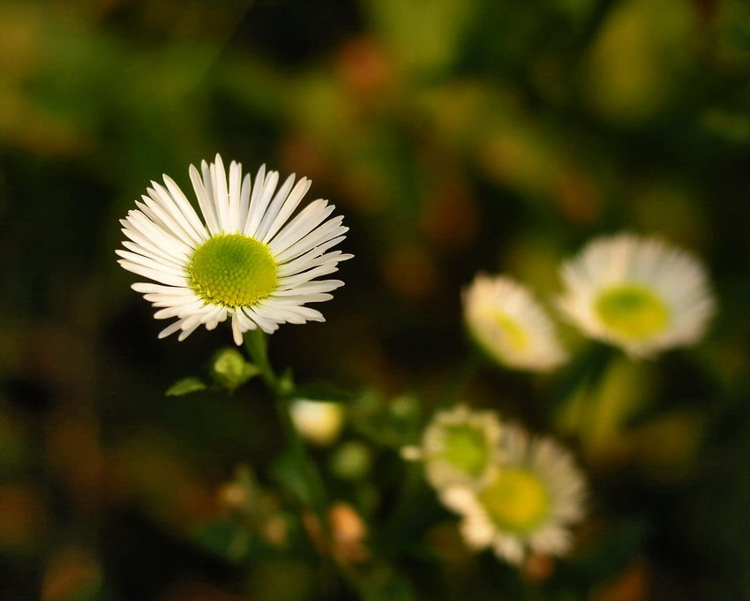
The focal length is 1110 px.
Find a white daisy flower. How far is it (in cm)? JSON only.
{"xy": [233, 251], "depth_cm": 9.3}
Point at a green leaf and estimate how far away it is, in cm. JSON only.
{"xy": [320, 393], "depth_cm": 8.8}
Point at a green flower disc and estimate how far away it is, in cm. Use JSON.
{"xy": [232, 271], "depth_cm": 9.1}
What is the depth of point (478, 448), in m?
0.107
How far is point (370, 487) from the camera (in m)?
0.113
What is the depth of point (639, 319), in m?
0.127
